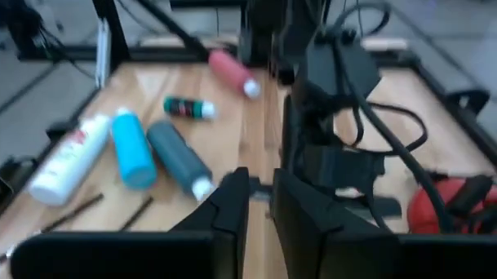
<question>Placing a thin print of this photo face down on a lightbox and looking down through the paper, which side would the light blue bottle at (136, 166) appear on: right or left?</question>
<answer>right</answer>
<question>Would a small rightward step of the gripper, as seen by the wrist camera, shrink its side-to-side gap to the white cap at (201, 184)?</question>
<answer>no</answer>
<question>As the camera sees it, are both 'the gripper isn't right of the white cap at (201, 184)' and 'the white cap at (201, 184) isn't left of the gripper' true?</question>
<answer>no</answer>
